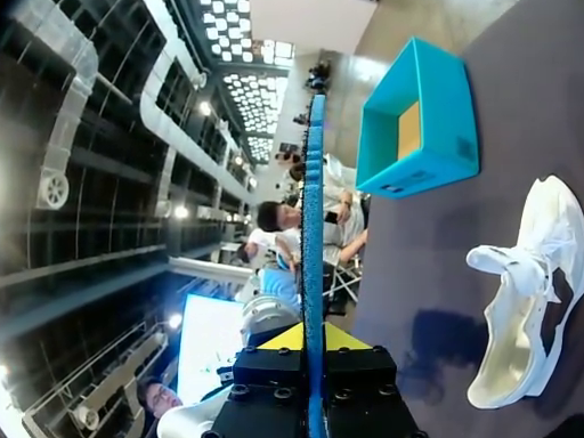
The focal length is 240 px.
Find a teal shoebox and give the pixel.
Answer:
(420, 127)

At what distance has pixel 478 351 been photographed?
0.262 metres

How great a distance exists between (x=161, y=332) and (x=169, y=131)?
578.3cm

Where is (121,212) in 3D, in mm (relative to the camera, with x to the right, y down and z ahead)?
(-4041, -224, 4633)

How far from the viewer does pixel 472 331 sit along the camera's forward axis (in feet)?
0.959

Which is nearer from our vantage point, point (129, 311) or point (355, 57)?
point (355, 57)

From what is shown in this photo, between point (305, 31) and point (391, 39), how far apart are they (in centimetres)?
289.7

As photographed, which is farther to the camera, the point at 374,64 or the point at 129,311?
the point at 129,311

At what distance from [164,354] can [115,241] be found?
12.172ft

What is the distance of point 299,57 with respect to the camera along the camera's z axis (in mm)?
6051

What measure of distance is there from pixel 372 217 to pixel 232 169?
24.538ft

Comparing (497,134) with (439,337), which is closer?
(497,134)

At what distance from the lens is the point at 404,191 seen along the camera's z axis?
585mm

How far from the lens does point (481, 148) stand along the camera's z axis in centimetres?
33.5

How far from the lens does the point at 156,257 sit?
6186 mm

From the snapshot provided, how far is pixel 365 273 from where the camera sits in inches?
34.30

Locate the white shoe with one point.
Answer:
(528, 299)

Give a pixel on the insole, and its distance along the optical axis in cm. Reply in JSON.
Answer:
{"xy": [311, 242], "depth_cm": 8.8}

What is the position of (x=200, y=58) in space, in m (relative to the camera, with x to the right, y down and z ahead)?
(-2.886, -4.859, 5.713)

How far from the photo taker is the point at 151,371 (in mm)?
4968
